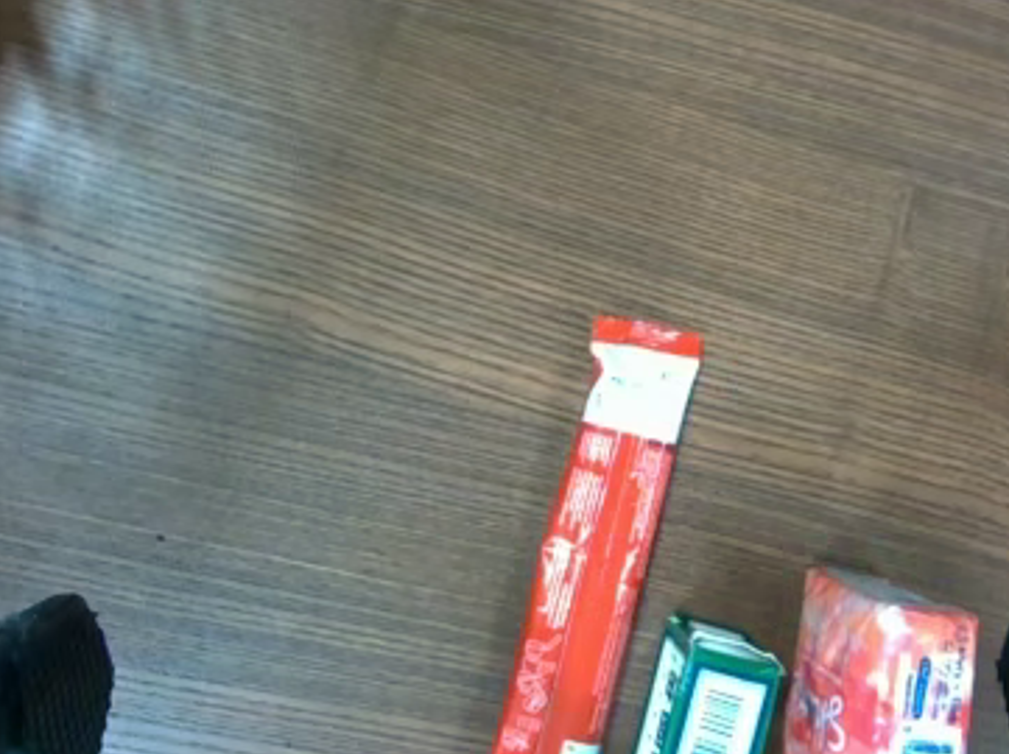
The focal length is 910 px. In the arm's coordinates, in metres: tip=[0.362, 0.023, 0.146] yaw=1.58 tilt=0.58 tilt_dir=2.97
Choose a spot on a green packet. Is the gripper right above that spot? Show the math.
Green packet: at (716, 679)
Where the gripper would land: (487, 505)
Offset right in the image: about 0.057 m
Offset up in the image: about -0.040 m
Image right, in the arm's axes = (cos(yaw), sin(yaw)) = (cos(1.58), sin(1.58)) = (-0.009, 1.000)
Image up, in the arm's axes = (-sin(yaw), cos(yaw)) = (-1.000, -0.009)
Move = offset right * image right + offset up * image up = 0.057 * (-0.009, 1.000) + (-0.040) * (-1.000, -0.009) = (0.039, 0.057) m
Goal = tip + move = (0.362, 0.023) + (0.039, 0.057) = (0.401, 0.080) m
Length of the move = sqrt(0.039^2 + 0.057^2) = 0.069 m
Lined up (within 0.02 m)? 0.069 >= 0.02, so no
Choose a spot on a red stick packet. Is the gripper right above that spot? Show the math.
Red stick packet: at (649, 353)
Where the gripper would land: (487, 505)
Offset right in the image: about 0.044 m
Offset up in the image: about 0.044 m
Image right, in the arm's axes = (cos(yaw), sin(yaw)) = (cos(1.58), sin(1.58)) = (-0.009, 1.000)
Image up, in the arm's axes = (-sin(yaw), cos(yaw)) = (-1.000, -0.009)
Move = offset right * image right + offset up * image up = 0.044 * (-0.009, 1.000) + 0.044 * (-1.000, -0.009) = (-0.044, 0.044) m
Goal = tip + move = (0.362, 0.023) + (-0.044, 0.044) = (0.318, 0.067) m
Length of the move = sqrt((-0.044)^2 + 0.044^2) = 0.062 m
Lined up (within 0.02 m)? 0.062 >= 0.02, so no
